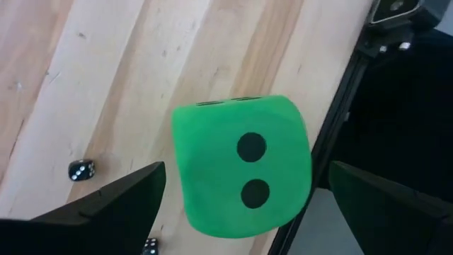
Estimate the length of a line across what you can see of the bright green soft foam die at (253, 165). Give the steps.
Real span ≈ 7.6 cm
Opposite edges: (181, 175), (310, 159)
Span in pixels = √((310 − 181)² + (175 − 159)²) = 130 px
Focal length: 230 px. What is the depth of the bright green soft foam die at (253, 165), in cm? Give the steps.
Distance from the camera = focal length × real span ÷ span in pixels = 230 × 7.6 ÷ 130 = 13.4 cm
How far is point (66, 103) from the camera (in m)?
0.174
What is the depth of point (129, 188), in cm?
7.5
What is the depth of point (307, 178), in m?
0.138
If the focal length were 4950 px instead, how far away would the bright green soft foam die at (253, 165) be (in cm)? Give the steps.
Distance from the camera = focal length × real span ÷ span in pixels = 4950 × 7.6 ÷ 130 = 289.4 cm
